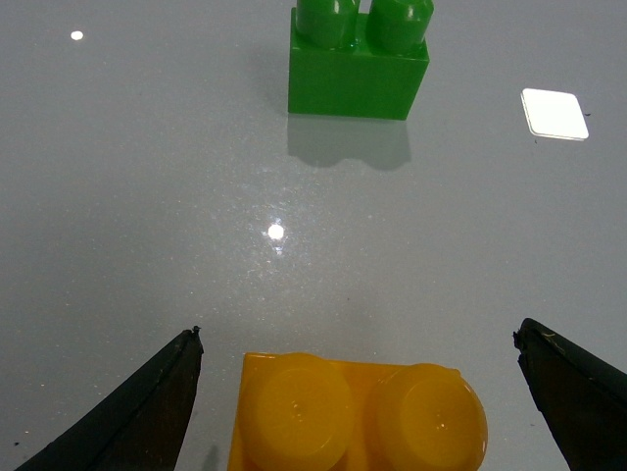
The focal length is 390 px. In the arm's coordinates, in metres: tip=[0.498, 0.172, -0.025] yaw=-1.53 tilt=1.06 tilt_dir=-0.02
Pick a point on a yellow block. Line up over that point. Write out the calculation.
Yellow block: at (358, 413)
Spot straight below the gripper: (317, 372)
Error right in the picture ≈ 0.002 m
Error up in the picture ≈ -0.021 m
Picture right, in the arm's axes = (cos(yaw), sin(yaw)) = (cos(-1.53), sin(-1.53)) = (0.041, -0.999)
Picture up, in the arm's axes = (-sin(yaw), cos(yaw)) = (0.999, 0.041)
Move = error right * picture right + error up * picture up = 0.002 * (0.041, -0.999) + (-0.021) * (0.999, 0.041) = (-0.021, -0.003) m
Target = tip + move = (0.498, 0.172) + (-0.021, -0.003) = (0.477, 0.169) m
Length of the move = sqrt((-0.021)^2 + (-0.003)^2) = 0.021 m
Lined up already (within 0.02 m)? 0.021 >= 0.02, so no
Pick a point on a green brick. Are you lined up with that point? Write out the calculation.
Green brick: at (358, 59)
Spot straight below the gripper: (317, 372)
Error right in the picture ≈ 0.011 m
Error up in the picture ≈ 0.126 m
Picture right, in the arm's axes = (cos(yaw), sin(yaw)) = (cos(-1.53), sin(-1.53)) = (0.041, -0.999)
Picture up, in the arm's axes = (-sin(yaw), cos(yaw)) = (0.999, 0.041)
Move = error right * picture right + error up * picture up = 0.011 * (0.041, -0.999) + 0.126 * (0.999, 0.041) = (0.126, -0.006) m
Target = tip + move = (0.498, 0.172) + (0.126, -0.006) = (0.624, 0.166) m
Length of the move = sqrt(0.126^2 + (-0.006)^2) = 0.126 m
Lined up (within 0.02 m)? 0.126 >= 0.02, so no
